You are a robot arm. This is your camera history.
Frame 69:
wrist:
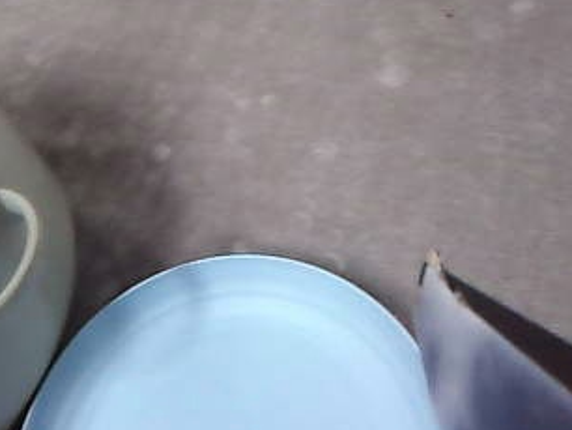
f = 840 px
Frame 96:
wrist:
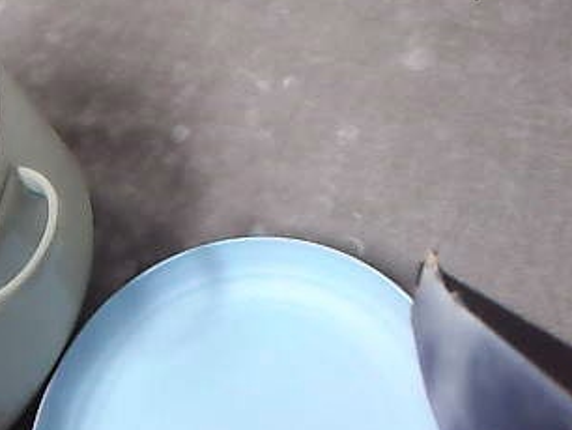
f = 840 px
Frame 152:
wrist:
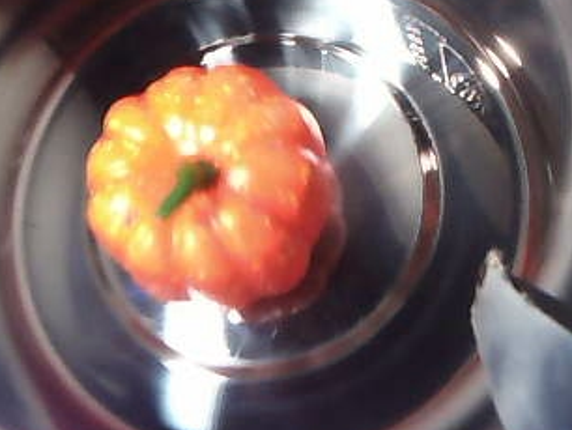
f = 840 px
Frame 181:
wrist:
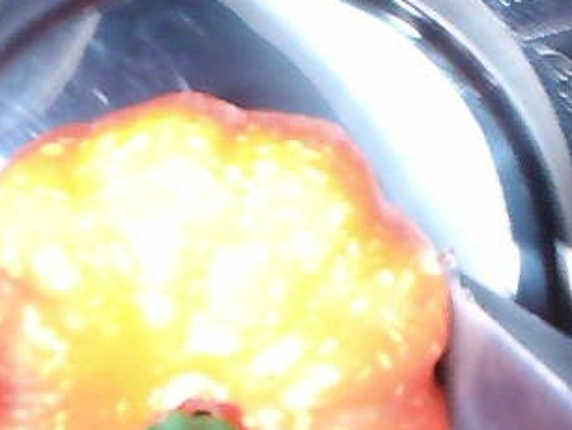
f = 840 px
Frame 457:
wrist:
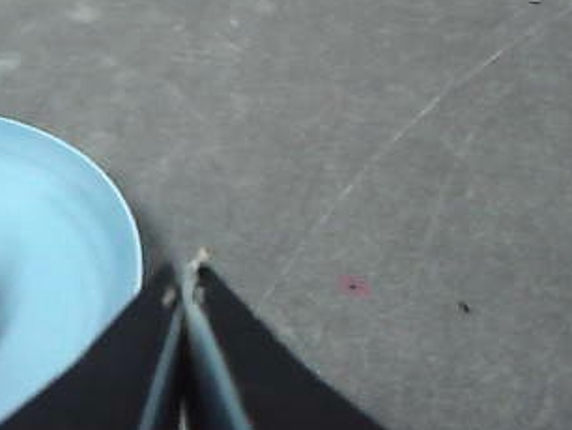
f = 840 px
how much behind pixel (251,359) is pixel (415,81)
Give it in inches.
12.3 in
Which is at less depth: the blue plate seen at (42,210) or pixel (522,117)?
the blue plate seen at (42,210)
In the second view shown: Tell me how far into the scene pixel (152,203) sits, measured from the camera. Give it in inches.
19.1 in
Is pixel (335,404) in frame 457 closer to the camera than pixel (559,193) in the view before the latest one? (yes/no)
yes
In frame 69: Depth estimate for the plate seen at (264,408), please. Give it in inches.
16.3 in
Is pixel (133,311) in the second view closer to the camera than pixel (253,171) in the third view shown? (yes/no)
no
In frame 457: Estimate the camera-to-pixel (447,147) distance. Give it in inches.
14.6 in
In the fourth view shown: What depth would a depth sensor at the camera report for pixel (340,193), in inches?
4.4 in
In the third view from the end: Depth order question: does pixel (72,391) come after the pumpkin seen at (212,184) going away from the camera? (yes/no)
yes
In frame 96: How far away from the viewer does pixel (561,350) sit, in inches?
4.3 in
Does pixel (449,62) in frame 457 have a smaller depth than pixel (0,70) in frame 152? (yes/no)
no
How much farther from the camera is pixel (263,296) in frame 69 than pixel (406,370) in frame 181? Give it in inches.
12.7 in
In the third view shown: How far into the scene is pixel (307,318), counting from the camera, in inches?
12.4 in
